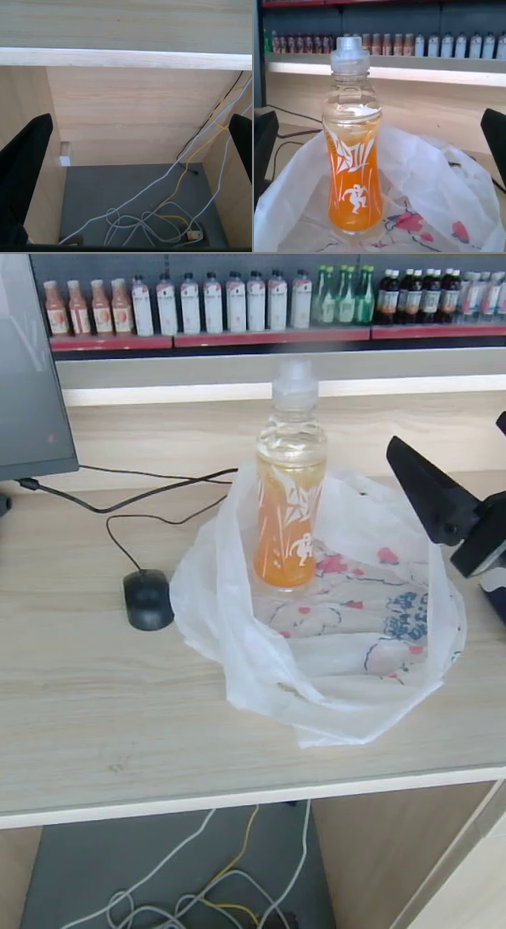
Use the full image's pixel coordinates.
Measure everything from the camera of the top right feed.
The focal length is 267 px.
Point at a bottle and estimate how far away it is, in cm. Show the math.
Location: (352, 175)
Opposite edges: (350, 39), (353, 233)
Apparent span = sqrt((353 - 350)**2 + (233 - 39)**2) = 194 px
Actual span ~ 22.4 cm
Depth = focal length * actual span / apparent span = 267 * 22.4 / 194 = 30.8 cm
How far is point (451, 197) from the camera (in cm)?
33.8
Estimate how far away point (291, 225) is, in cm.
32.2
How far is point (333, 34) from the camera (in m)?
2.023
